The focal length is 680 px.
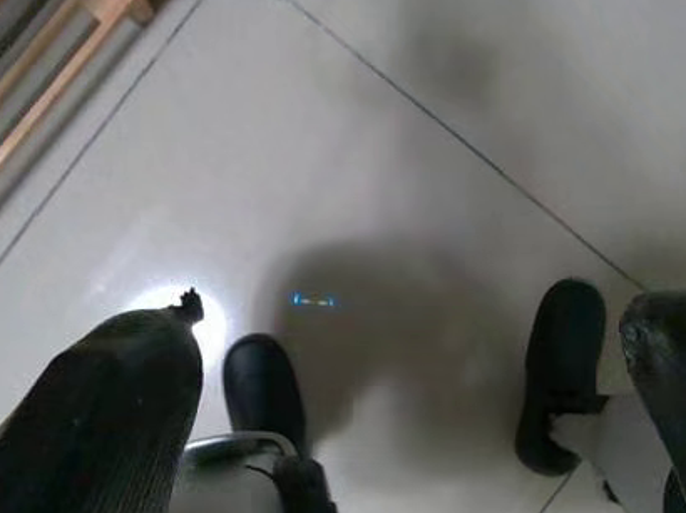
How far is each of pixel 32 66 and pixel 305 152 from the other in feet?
0.786

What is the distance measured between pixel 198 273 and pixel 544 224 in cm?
32.2

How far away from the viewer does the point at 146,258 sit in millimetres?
614

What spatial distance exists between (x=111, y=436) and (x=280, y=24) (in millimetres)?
590

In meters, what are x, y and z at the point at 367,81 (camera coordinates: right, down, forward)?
(0.022, -0.161, 0.621)

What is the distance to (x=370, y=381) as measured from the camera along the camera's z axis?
0.632 metres

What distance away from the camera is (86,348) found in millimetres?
78

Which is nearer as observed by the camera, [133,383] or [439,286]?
[133,383]

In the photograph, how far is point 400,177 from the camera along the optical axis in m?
0.626

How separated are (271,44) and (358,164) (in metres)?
0.133

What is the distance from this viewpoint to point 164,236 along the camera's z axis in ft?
2.017

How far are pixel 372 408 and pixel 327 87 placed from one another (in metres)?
0.297

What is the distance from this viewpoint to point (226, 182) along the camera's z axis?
0.617 meters

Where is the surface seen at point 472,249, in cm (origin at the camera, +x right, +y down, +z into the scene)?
(12.1, -0.6, 63.1)

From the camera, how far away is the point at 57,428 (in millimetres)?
65

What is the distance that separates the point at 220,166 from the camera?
616 millimetres

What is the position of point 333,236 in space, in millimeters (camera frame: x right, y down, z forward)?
(-8, -18, 626)

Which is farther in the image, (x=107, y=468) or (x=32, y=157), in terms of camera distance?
(x=32, y=157)

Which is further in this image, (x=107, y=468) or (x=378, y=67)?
(x=378, y=67)

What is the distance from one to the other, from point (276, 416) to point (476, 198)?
27.0 cm

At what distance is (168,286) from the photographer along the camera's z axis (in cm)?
61.8
